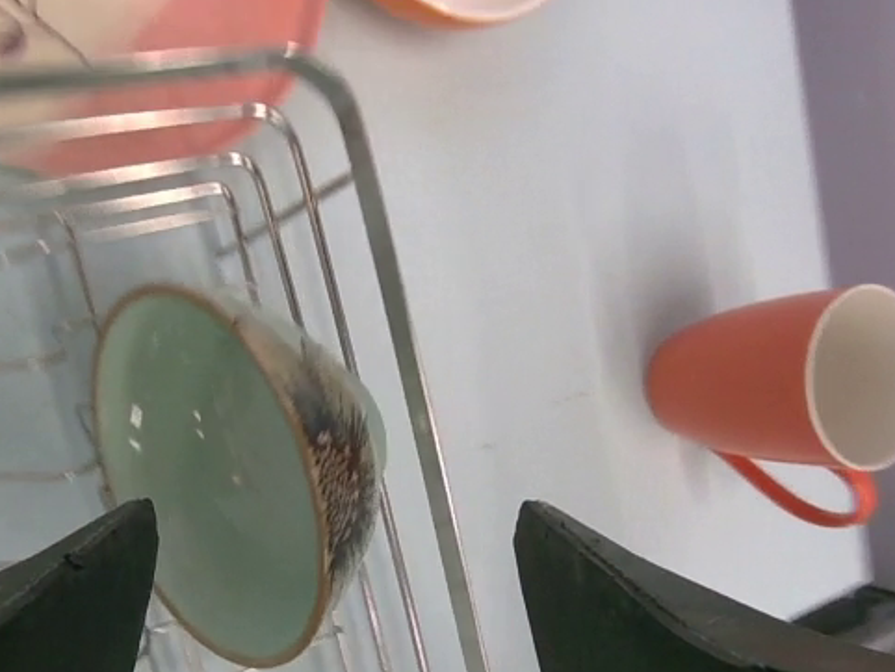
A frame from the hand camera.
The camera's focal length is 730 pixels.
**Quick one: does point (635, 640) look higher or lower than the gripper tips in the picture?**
lower

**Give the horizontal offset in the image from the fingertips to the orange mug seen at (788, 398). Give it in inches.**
7.7 inches right

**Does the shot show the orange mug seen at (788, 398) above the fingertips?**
yes

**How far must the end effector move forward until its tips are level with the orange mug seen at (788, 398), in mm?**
130 millimetres

